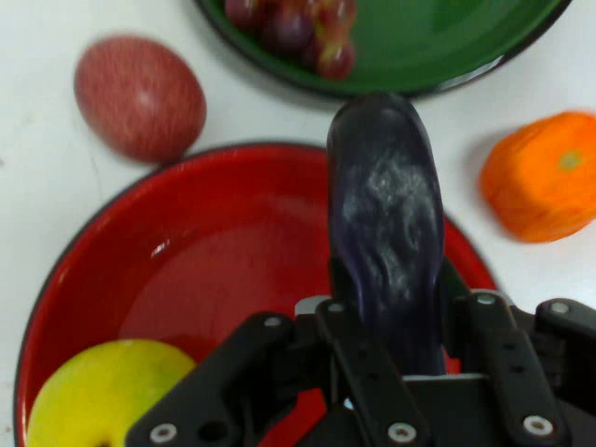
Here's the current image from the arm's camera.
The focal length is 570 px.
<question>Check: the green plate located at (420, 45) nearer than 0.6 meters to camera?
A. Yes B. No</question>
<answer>A. Yes</answer>
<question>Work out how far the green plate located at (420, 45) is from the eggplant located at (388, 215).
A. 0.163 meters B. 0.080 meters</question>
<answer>A. 0.163 meters</answer>
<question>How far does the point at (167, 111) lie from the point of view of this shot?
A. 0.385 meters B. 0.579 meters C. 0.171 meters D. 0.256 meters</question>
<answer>D. 0.256 meters</answer>
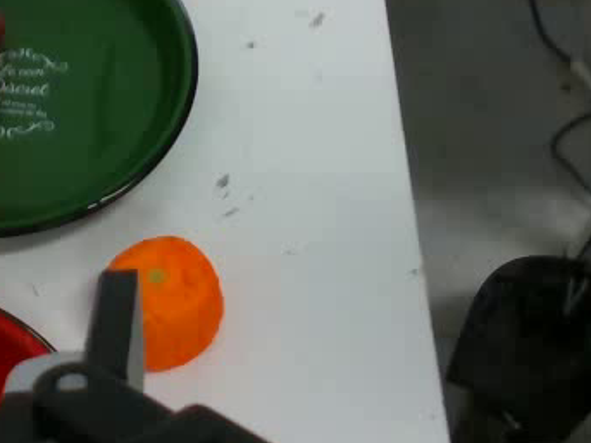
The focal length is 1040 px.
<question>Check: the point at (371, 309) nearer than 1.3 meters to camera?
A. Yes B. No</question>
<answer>A. Yes</answer>
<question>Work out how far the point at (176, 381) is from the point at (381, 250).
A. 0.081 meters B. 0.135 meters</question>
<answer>B. 0.135 meters</answer>
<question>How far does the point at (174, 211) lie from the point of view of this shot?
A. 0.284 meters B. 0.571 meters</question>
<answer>B. 0.571 meters</answer>
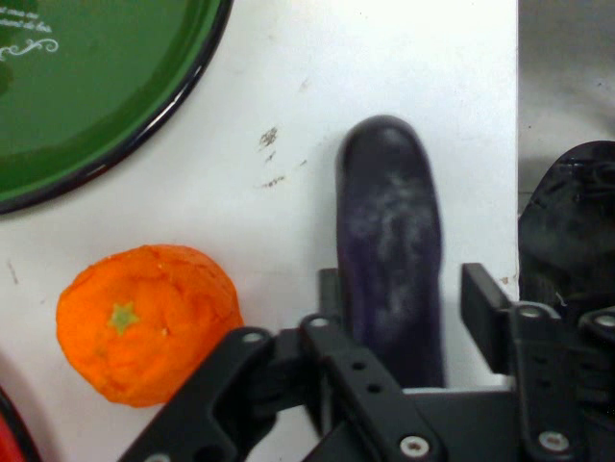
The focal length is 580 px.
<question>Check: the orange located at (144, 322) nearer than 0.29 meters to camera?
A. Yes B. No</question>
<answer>A. Yes</answer>
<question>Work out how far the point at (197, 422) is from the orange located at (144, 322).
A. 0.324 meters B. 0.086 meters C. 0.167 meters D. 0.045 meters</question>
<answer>B. 0.086 meters</answer>
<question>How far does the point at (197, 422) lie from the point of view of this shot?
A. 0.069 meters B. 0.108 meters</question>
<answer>B. 0.108 meters</answer>
